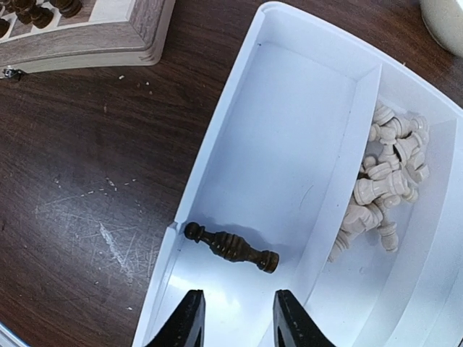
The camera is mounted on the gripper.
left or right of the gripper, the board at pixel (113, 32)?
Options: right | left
left

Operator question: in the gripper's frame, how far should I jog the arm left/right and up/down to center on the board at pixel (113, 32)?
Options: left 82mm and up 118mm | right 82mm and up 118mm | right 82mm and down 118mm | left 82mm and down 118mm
left 82mm and up 118mm

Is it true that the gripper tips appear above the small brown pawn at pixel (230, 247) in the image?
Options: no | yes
no

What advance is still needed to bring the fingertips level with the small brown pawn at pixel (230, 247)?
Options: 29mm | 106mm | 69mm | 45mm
45mm

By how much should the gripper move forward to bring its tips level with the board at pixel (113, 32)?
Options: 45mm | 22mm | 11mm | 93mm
93mm

